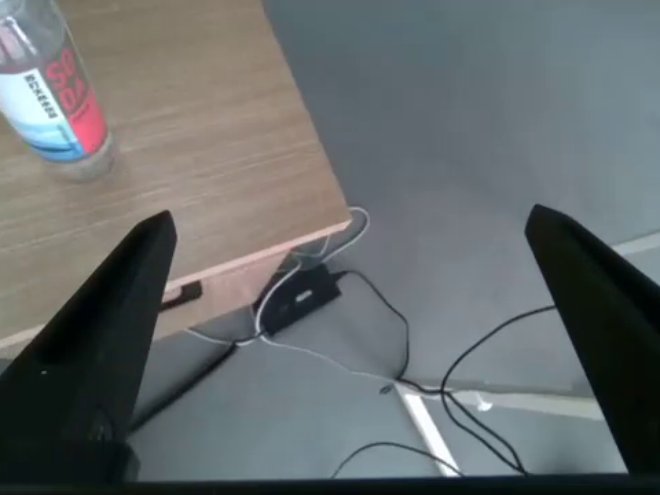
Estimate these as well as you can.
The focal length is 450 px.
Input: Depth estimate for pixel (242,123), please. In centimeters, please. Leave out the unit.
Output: 43.1
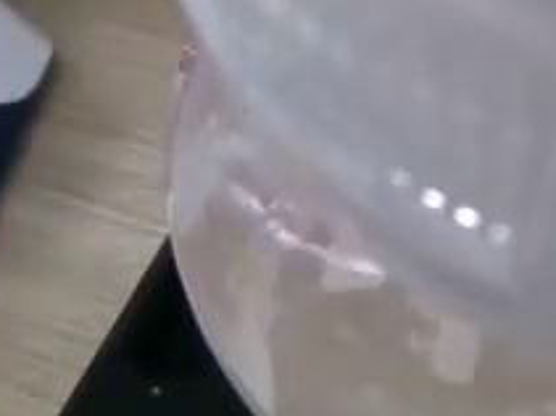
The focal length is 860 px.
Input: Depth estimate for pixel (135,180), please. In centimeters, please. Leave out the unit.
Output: 34.4
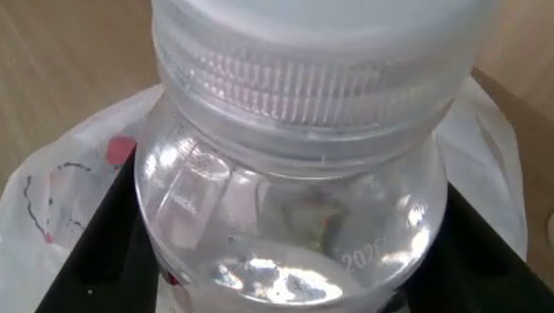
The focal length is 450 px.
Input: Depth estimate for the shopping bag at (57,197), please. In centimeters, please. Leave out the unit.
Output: 27.5
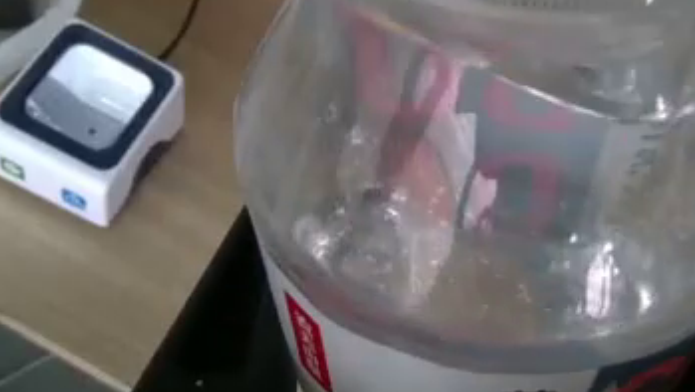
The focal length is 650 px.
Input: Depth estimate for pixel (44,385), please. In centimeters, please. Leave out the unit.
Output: 106.6
